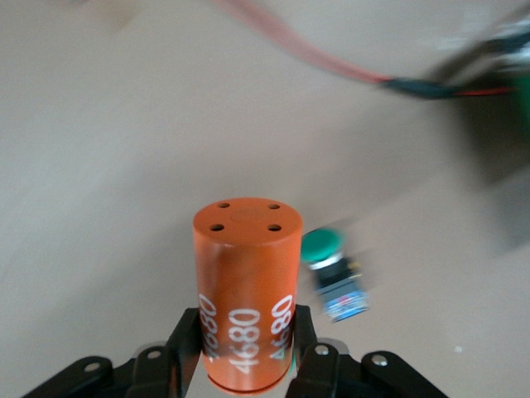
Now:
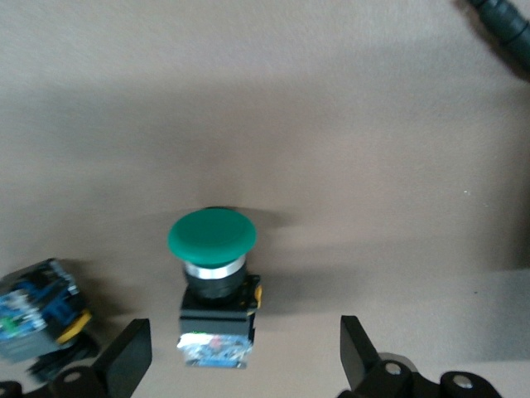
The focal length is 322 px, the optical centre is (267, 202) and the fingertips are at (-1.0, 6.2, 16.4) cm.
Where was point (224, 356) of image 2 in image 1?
[352, 307]
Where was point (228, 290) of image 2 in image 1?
[336, 269]
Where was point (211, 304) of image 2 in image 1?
[331, 280]
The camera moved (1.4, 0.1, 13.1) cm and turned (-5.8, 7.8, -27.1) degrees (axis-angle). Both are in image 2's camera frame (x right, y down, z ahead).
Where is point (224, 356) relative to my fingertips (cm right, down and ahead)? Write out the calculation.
Same point in image 1: (352, 307)
Lens distortion: small
Without the rotation = (352, 307) rotated by (5.8, -7.8, 27.1) degrees = (260, 287)
Parallax in y = 287 − 356 = -69 px
Pixels from centre = 287 − 202 = 85 px
Depth = (focal length × move down − pixels from centre × move ahead) / parallax = (322 × 0.1 − 85 × 13.1) / (-69) = (32.2 − 1113.5) / (-69) = -1081.3 / (-69) = 15.7 cm
Right of the camera = (x − centre x) × depth / focal length = (224 − 267) × 15.7 / 322 = -2.1 cm
Down from the camera = (y − centre y) × depth / focal length = (356 − 202) × 15.7 / 322 = 7.5 cm
Offset = (right, down, depth) − fingertips = (-2.1, 7.5, 15.7) − (-1.0, 6.2, 16.4) = (-1.1, 1.3, -0.7) cm
Would the fingertips close on that exact spot? maybe
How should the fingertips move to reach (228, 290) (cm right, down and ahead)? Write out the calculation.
Same point in image 1: (336, 269)
Lens distortion: small
Without the rotation = (336, 269) rotated by (5.8, -7.8, 27.1) degrees = (263, 249)
Parallax in y = 249 − 290 = -41 px
Pixels from centre = 249 − 202 = 47 px
Depth = (focal length × move down − pixels from centre × move ahead) / parallax = (322 × 0.1 − 47 × 13.1) / (-41) = (32.2 − 615.7) / (-41) = -583.5 / (-41) = 14.2 cm
Right of the camera = (x − centre x) × depth / focal length = (228 − 267) × 14.2 / 322 = -1.7 cm
Down from the camera = (y − centre y) × depth / focal length = (290 − 202) × 14.2 / 322 = 3.9 cm
Offset = (right, down, depth) − fingertips = (-1.7, 3.9, 14.2) − (-1.0, 6.2, 16.4) = (-0.7, -2.3, -2.2) cm
Would the fingertips close on that exact spot? no
